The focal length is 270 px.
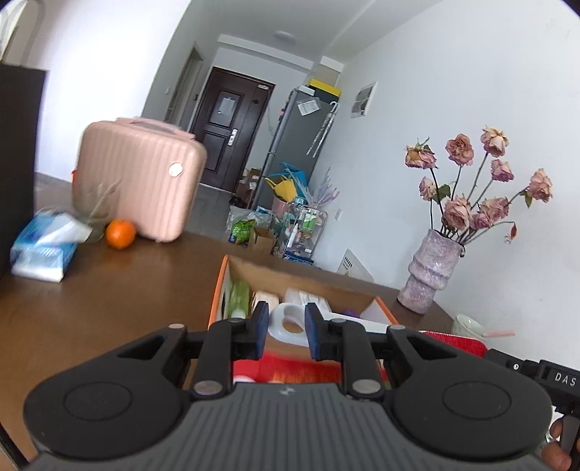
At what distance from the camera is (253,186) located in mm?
3825

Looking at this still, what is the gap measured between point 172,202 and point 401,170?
1.250 meters

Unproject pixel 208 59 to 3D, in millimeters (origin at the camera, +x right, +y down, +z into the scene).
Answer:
(-1304, -2982, 3563)

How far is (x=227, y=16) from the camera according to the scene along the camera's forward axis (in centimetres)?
268.3

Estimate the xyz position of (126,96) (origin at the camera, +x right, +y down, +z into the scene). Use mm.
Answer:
(-1591, -1441, 2037)

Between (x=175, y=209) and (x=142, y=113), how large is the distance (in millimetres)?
2380

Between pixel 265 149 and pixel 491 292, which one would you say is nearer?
pixel 491 292

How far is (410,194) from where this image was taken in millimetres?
1242

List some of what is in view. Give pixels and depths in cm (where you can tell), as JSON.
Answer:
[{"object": "white looped handle", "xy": [290, 322]}, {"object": "tissue pack", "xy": [44, 250]}, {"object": "pink case", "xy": [140, 179], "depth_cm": 49.5}]

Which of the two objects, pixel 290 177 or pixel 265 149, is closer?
pixel 290 177

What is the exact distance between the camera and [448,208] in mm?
519

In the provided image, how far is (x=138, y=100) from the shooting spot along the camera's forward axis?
2087 mm

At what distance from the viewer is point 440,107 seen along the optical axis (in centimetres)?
109.4

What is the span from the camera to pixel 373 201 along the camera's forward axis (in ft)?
5.213

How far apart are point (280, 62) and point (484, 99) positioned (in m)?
4.062

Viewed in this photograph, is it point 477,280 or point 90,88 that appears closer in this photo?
point 477,280

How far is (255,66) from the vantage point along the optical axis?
155.57 inches

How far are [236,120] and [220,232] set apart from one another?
245.0 cm
